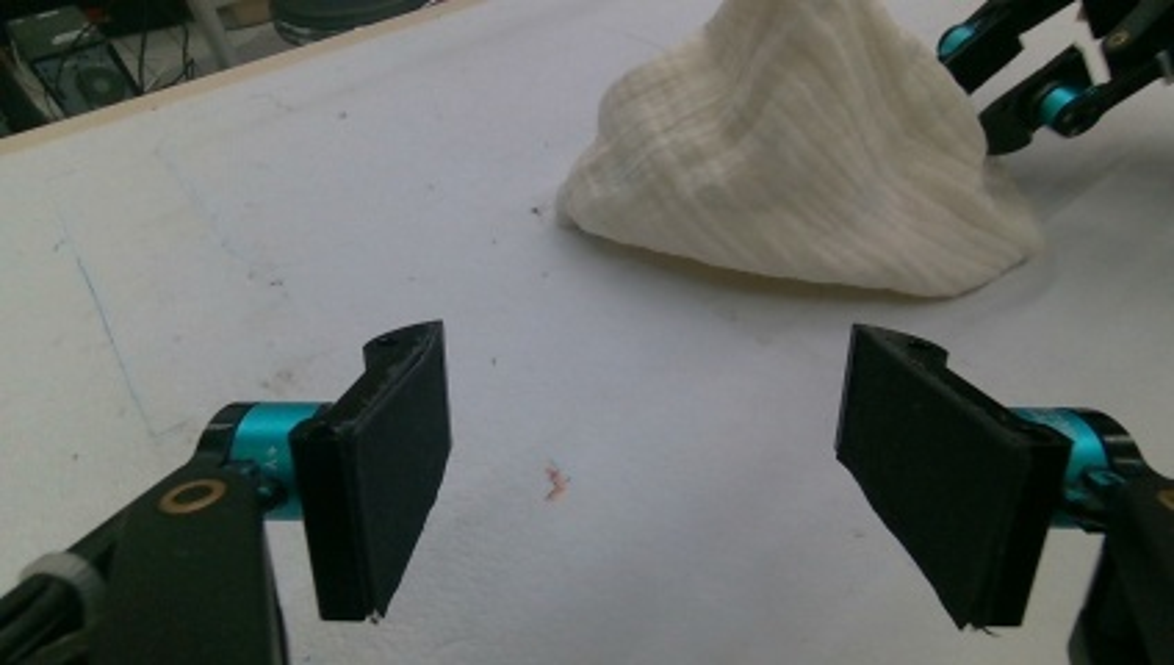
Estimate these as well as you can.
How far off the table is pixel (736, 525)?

Measured up from the table, pixel (736, 525) is at 0.0 cm.

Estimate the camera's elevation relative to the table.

The lens's height over the table is 16.5 cm.

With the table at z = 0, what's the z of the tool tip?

To bring its tips level with the table, the hand must descend 7.6 cm.

